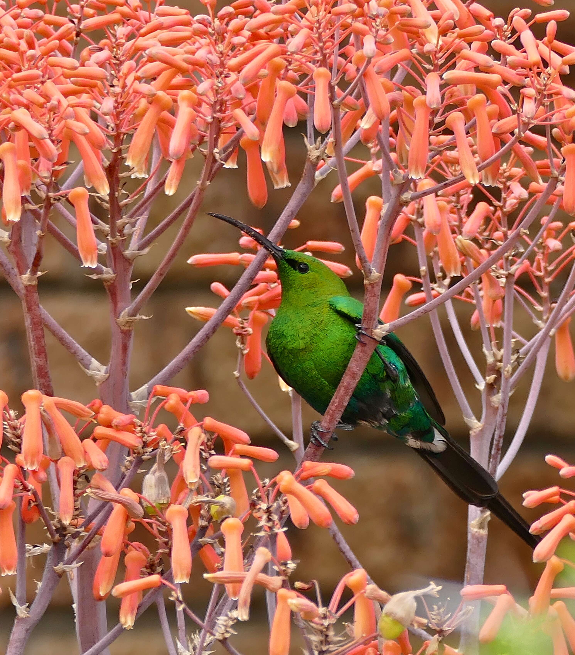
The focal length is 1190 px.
distant one of the green bird at (382, 383), the point at (267, 59) = The green bird at (382, 383).
the point at (322, 16) depth estimate = 34 centimeters.
lens-to-point at (277, 337) distance = 46 centimeters.
viewer distance to the point at (329, 343) = 45 centimeters.
the point at (322, 16) → the point at (329, 343) length = 15 centimeters.
true distance the point at (267, 59) to the green bird at (382, 383) = 17 centimeters.
